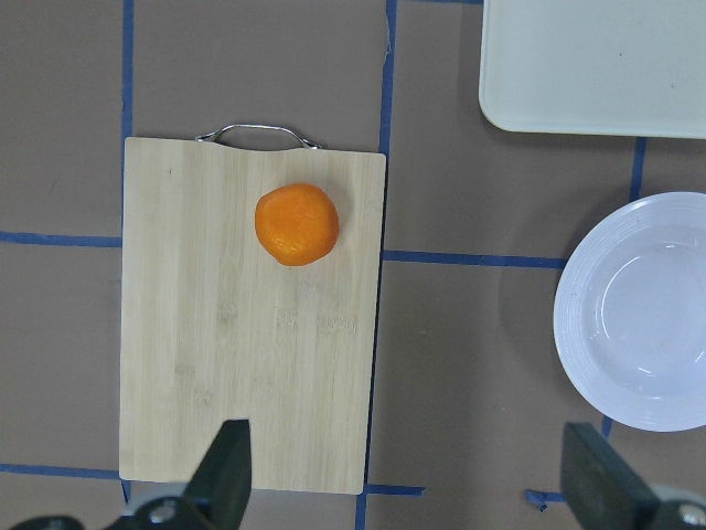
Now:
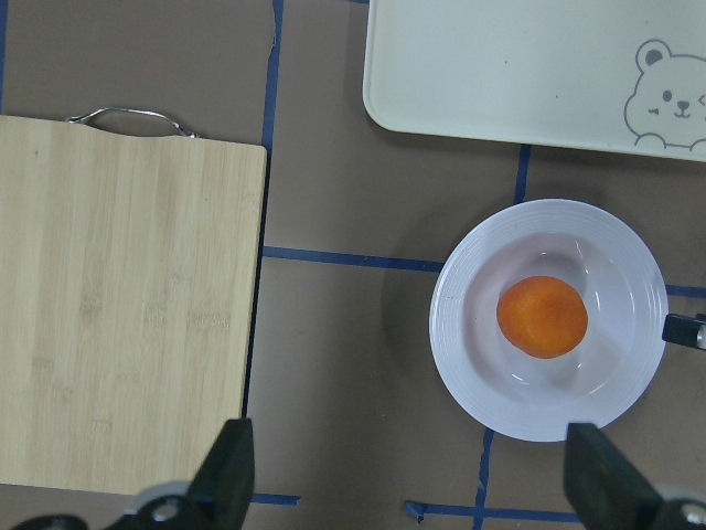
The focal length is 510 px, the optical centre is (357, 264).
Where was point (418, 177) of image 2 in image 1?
[534, 175]
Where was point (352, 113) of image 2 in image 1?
[467, 116]
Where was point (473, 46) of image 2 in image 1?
[588, 42]
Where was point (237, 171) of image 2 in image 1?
[359, 180]
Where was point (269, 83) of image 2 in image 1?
[386, 92]
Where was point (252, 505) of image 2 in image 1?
[379, 495]
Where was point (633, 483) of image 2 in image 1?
on the gripper
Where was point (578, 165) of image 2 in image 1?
[697, 154]
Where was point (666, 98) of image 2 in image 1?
out of view
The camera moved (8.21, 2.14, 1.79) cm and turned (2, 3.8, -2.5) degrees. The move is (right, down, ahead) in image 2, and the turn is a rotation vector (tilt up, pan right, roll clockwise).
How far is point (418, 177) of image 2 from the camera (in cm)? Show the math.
Same point in image 1: (534, 175)
Lens distortion: small
Corrected for the turn = (534, 175) rotated by (-2, -3.8, 2.5) degrees = (499, 202)
Shift in x = 499 - 418 = 81 px
Pixels from centre = 499 - 357 = 142 px
Depth = (focal length × move right - pixels from centre × move ahead) / shift = (510 × 8.21 - 142 × 1.79) / 81 = (4187.1 - 254.18) / 81 = 3932.92 / 81 = 48.6 cm
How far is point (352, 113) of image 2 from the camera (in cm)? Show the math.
Same point in image 1: (467, 116)
Lens distortion: small
Corrected for the turn = (467, 116) rotated by (-2, -3.8, 2.5) degrees = (437, 141)
Shift in x = 437 - 352 = 85 px
Pixels from centre = 437 - 357 = 80 px
Depth = (focal length × move right - pixels from centre × move ahead) / shift = (510 × 8.21 - 80 × 1.79) / 85 = (4187.1 - 143.2) / 85 = 4043.9 / 85 = 47.6 cm
